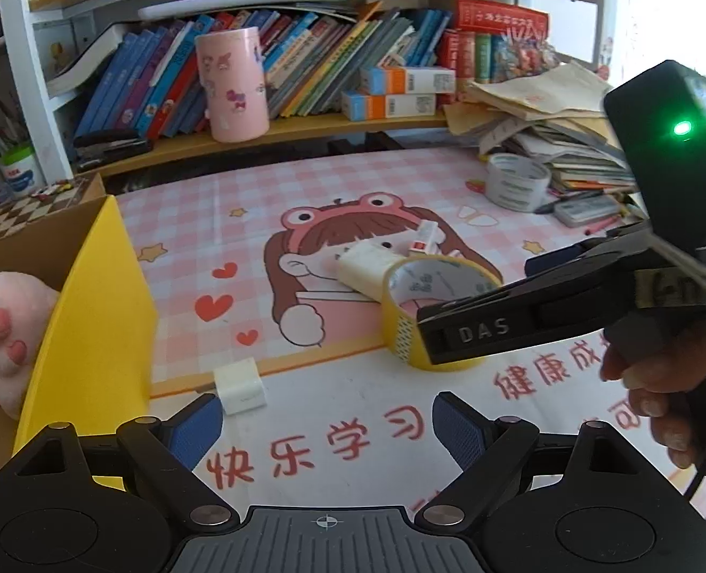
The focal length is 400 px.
measured depth of point (374, 94): 551 mm.
depth to point (301, 32): 506 mm.
point (527, 138) range from camera: 477 mm.
